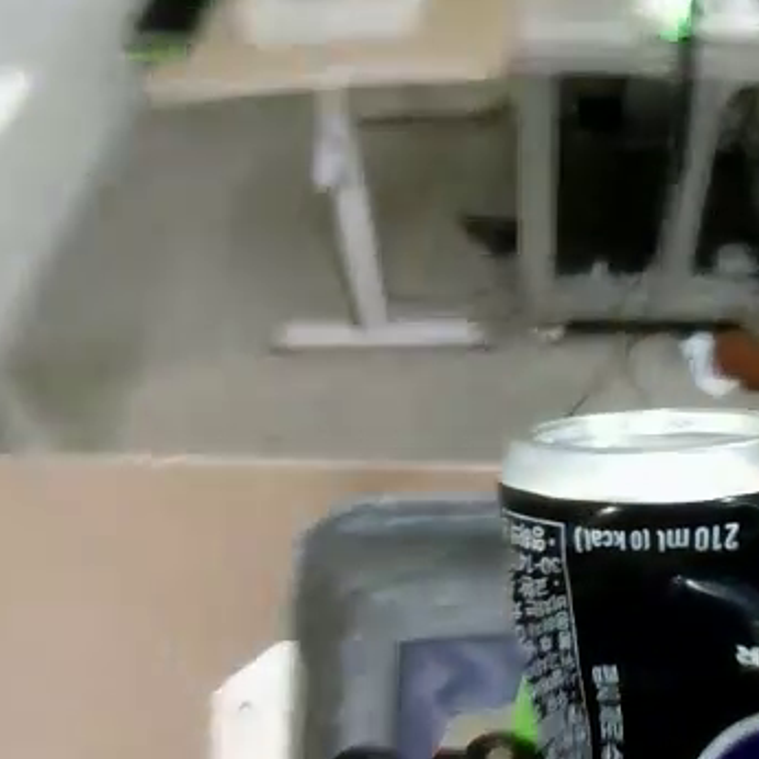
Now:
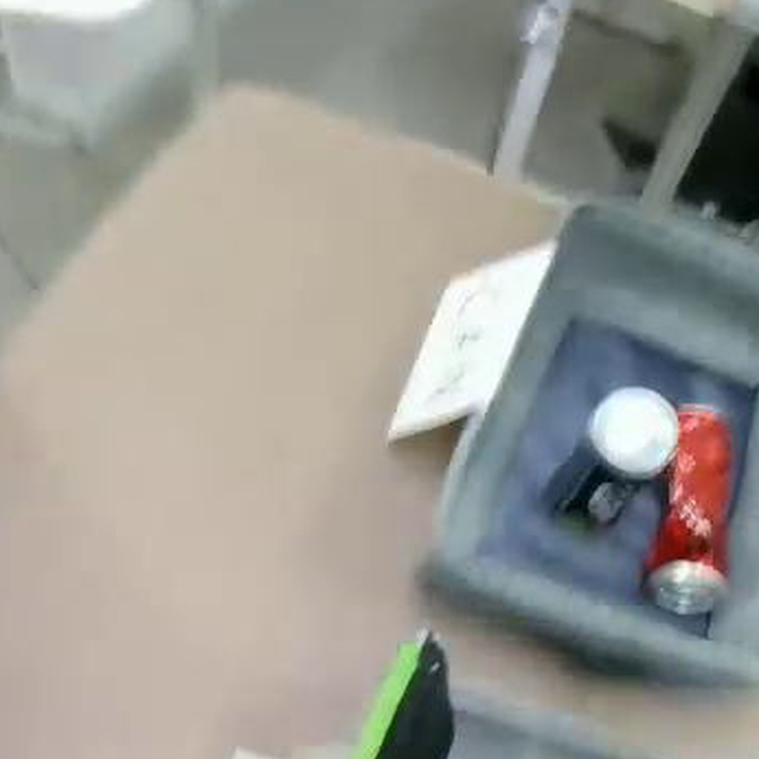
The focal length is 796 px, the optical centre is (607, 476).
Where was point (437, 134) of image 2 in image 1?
[292, 315]
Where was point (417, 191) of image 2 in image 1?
[165, 540]
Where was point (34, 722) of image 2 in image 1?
out of view
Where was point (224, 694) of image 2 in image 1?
out of view
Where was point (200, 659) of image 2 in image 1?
out of view
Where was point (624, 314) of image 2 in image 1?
[464, 616]
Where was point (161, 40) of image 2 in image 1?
out of view
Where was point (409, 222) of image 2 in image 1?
[166, 592]
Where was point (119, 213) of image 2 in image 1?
out of view
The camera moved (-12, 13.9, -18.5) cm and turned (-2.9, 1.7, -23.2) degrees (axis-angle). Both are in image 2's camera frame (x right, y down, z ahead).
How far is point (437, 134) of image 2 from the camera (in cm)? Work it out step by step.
In image 1: (292, 315)
Lens distortion: too large to triangulate
Estimated depth: about 181.0 cm
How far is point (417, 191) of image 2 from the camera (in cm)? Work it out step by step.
In image 1: (165, 540)
Lens distortion: too large to triangulate
Estimated depth: about 61.7 cm
